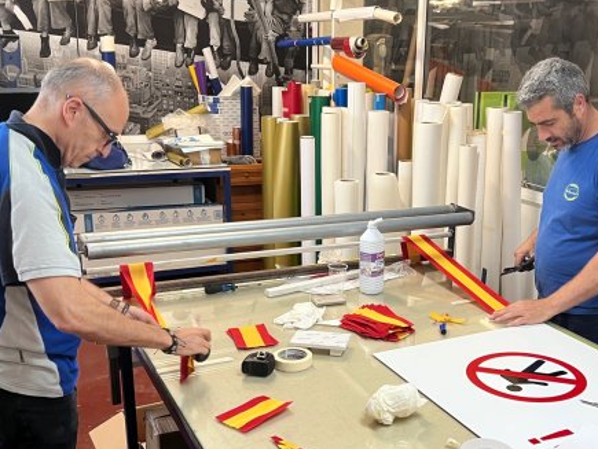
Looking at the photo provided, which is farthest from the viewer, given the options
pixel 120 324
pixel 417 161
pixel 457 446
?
pixel 417 161

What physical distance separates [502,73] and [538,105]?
5.56 ft

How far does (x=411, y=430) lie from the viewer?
4.77 ft

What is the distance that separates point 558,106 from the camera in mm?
2092

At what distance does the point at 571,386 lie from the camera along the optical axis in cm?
161

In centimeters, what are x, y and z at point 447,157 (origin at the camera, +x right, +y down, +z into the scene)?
(66, -30, 317)

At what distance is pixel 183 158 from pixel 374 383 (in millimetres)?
3189

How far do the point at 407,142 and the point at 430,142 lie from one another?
586mm

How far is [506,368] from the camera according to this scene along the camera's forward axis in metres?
1.72

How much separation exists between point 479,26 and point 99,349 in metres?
2.74

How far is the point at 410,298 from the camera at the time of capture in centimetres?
229

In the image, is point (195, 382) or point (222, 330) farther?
point (222, 330)

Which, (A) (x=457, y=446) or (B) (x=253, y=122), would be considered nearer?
(A) (x=457, y=446)

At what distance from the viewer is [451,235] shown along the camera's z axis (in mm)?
2816

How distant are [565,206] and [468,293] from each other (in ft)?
1.34

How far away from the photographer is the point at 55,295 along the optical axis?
60.1 inches

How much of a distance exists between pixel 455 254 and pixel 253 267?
1831 millimetres

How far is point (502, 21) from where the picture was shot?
3690mm

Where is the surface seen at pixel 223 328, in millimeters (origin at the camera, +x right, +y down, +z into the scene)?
(-211, 297, 2053)

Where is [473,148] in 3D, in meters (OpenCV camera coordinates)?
(0.71, -0.31, 2.92)

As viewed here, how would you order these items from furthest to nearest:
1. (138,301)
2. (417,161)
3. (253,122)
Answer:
(253,122)
(417,161)
(138,301)

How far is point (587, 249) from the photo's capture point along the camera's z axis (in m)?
2.16

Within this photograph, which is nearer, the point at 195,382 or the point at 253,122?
the point at 195,382
